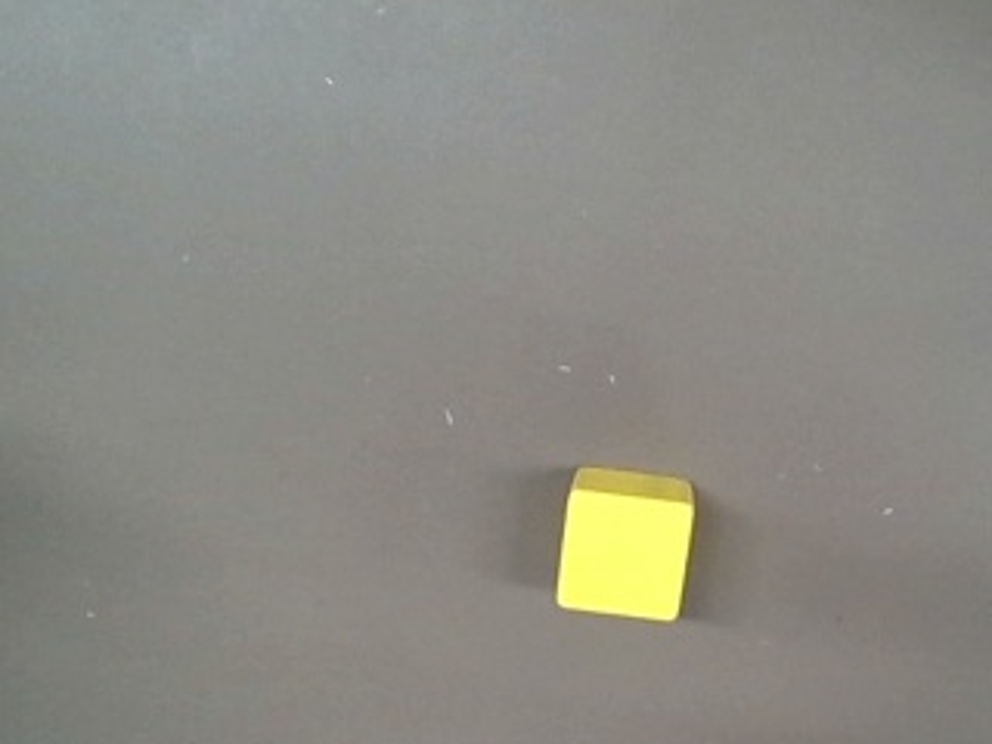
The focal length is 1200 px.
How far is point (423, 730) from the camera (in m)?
0.554
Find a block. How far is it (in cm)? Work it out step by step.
Location: (627, 540)
Edges: (617, 615), (636, 471)
Size in pixels = √((636 - 617)² + (615 - 471)²) = 145 px
Physical size ≈ 6.1 cm
Depth = focal length · physical size / size in pixels = 1200 · 6.1 / 145 = 50.5 cm
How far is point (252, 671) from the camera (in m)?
0.551
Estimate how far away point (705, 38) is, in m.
0.467
